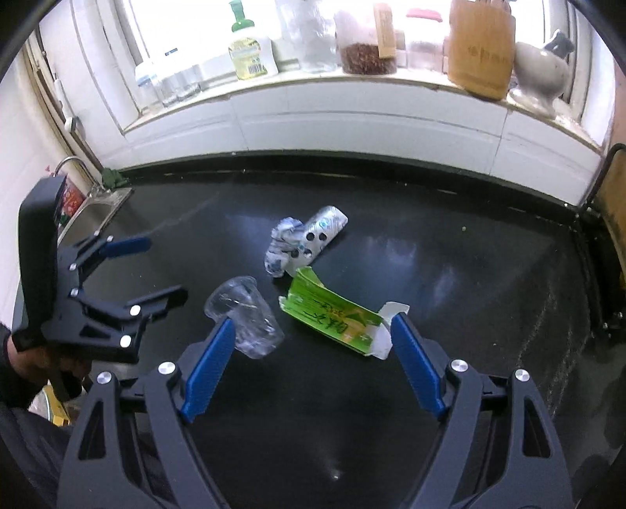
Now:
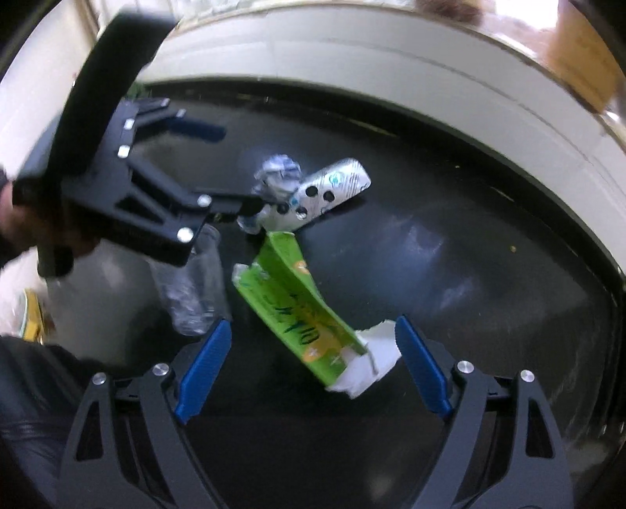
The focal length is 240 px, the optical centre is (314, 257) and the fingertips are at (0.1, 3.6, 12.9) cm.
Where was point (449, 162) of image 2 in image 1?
[399, 183]
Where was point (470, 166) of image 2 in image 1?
[416, 181]
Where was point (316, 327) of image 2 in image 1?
[344, 321]
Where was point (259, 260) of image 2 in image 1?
[292, 291]
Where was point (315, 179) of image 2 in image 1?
[309, 227]
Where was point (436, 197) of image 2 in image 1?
[399, 213]
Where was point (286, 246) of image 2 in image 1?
[309, 275]
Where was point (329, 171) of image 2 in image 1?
[317, 219]
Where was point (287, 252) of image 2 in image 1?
[311, 279]
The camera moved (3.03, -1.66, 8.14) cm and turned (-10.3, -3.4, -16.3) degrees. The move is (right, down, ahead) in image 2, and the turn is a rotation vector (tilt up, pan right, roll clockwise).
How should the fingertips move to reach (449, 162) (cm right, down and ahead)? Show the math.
In image 1: (399, 183)
Lens distortion: too large to triangulate
Depth ≈ 25.2 cm
Right of the camera ≈ 17.1 cm
Down from the camera ≈ -12.0 cm
Offset = (right, down, depth) − fingertips = (17.1, -12.0, 25.2) − (0.1, 3.6, 12.9) = (17.0, -15.6, 12.3) cm
Would the fingertips close on that exact spot? no
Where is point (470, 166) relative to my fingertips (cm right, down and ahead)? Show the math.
In image 1: (416, 181)
Lens distortion: too large to triangulate
Depth ≈ 23.5 cm
Right of the camera ≈ 19.3 cm
Down from the camera ≈ -11.2 cm
Offset = (right, down, depth) − fingertips = (19.3, -11.2, 23.5) − (0.1, 3.6, 12.9) = (19.2, -14.8, 10.6) cm
Would the fingertips close on that exact spot? no
